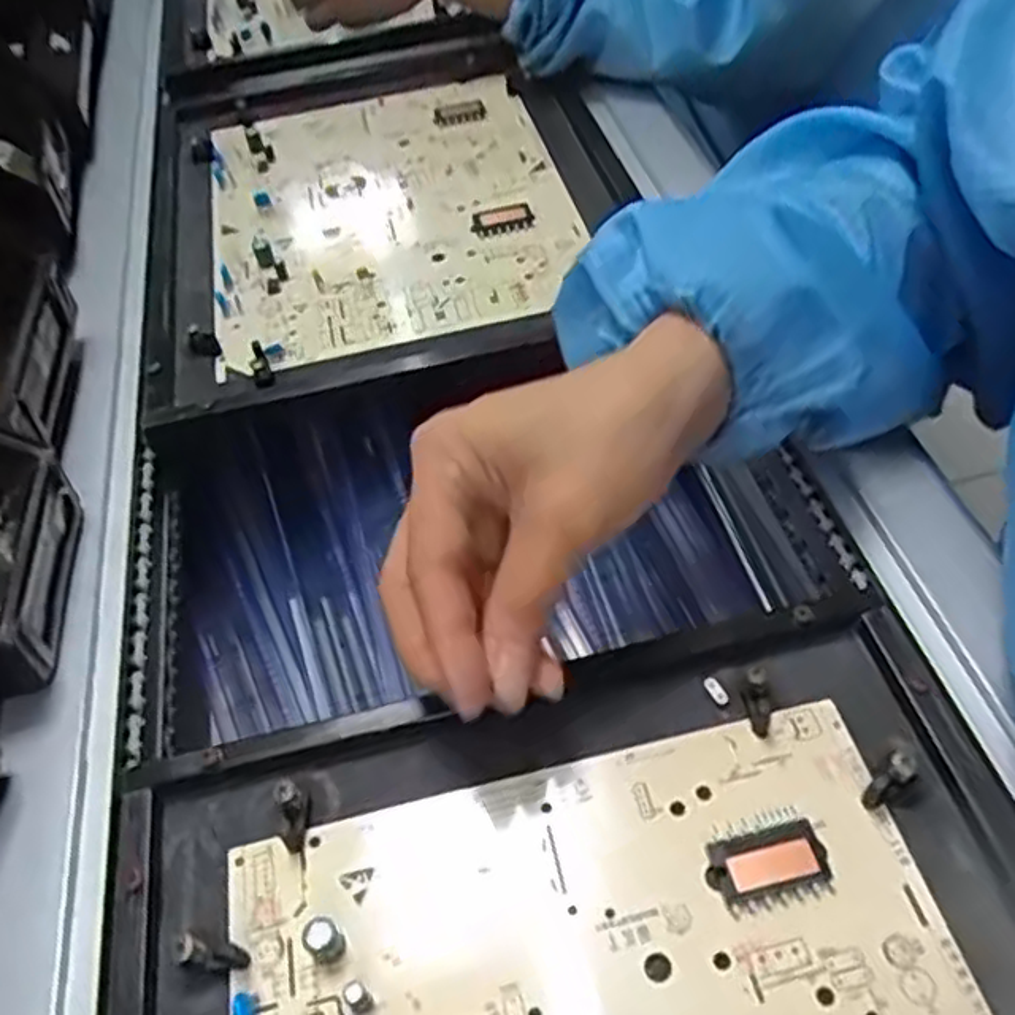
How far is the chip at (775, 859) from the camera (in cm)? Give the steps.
Opposite edges: (706, 883), (825, 848)
True size ≈ 3.8 cm
Size in pixels = √((825 - 706)² + (883 - 848)²) = 124 px
Focal length ≈ 910 px
Depth = focal length · true size / size in pixels = 910 · 3.8 / 124 = 27.9 cm
